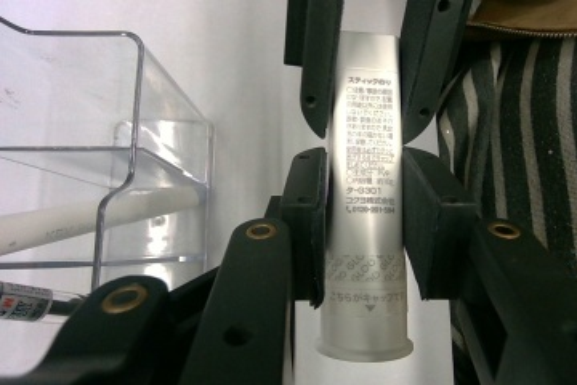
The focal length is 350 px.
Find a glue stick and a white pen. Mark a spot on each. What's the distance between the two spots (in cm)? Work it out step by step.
Glue stick: at (366, 201), depth: about 8.6 cm
White pen: at (66, 226), depth: about 12.5 cm
Gap in the image plane: about 10.7 cm
Depth gap = 12.5 - 8.6 = 3.9 cm
Distance = sqrt(gap in the image plane^2 + depth gap^2) = sqrt(10.7^2 + 3.9^2) = 11.4 cm
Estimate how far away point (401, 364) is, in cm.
19.7
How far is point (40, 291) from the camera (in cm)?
12.5
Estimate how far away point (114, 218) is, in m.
0.109
